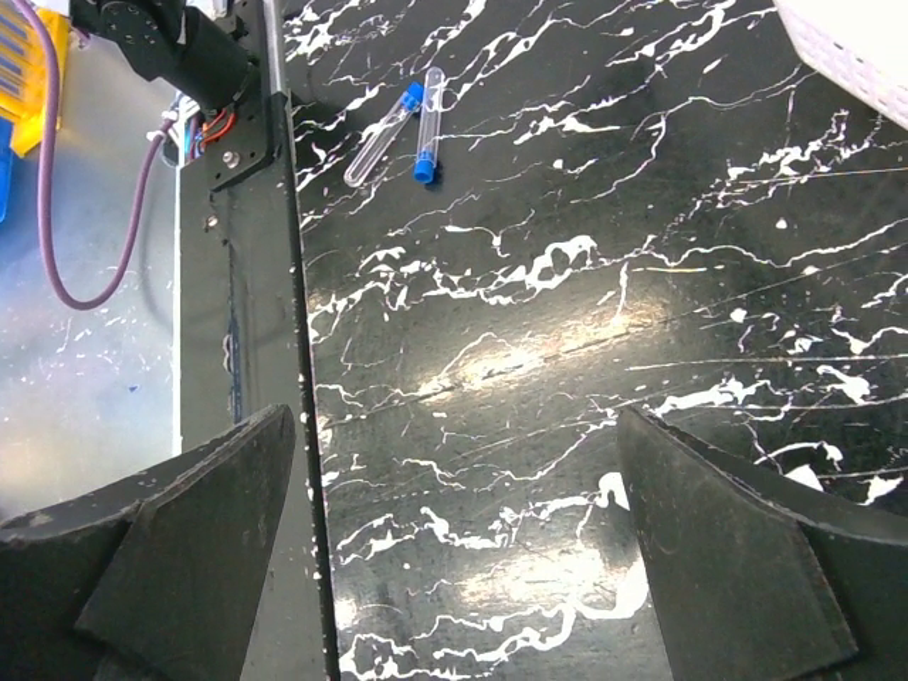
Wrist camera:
| TCP-closest the blue-capped tube located at (389,126) or the basket located at (853,41) | basket |
| jaw tips to the blue cap located at (412,100) forward along the gripper's axis (millimetres) | 299 |
| the blue cap located at (412,100) sideways correction (millimetres) | 30 to the left |
